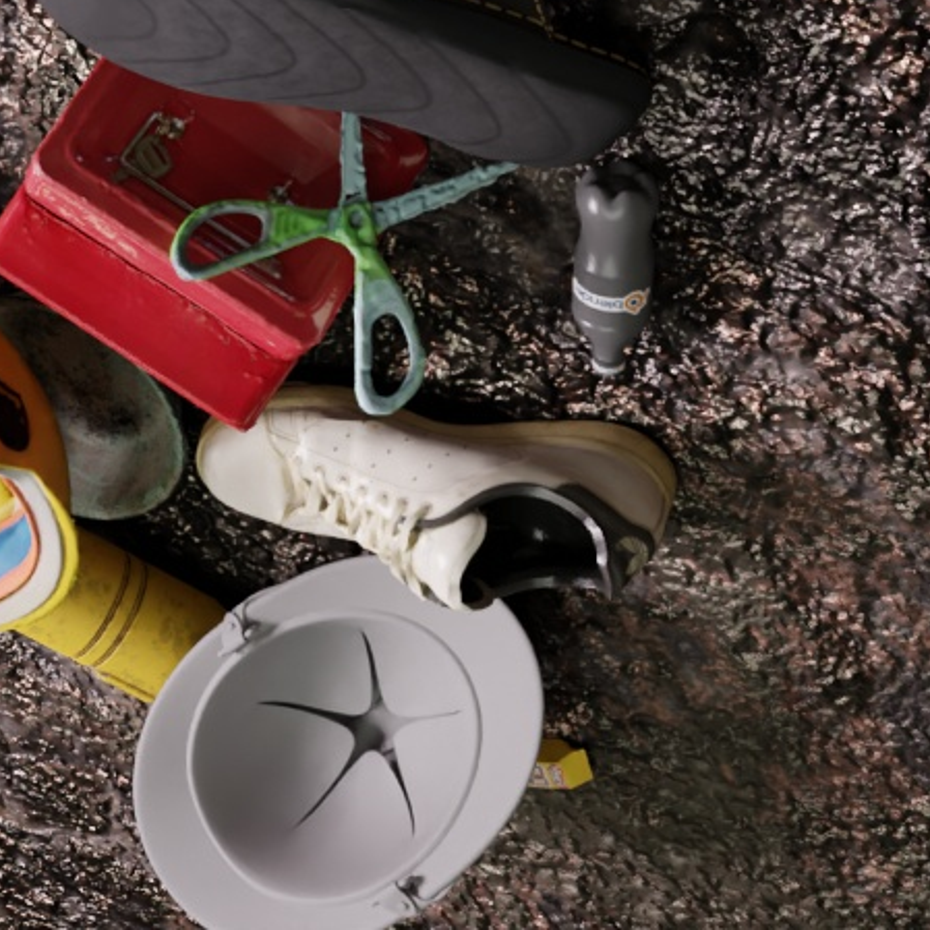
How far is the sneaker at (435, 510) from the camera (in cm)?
94.0
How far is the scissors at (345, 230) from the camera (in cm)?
84.3
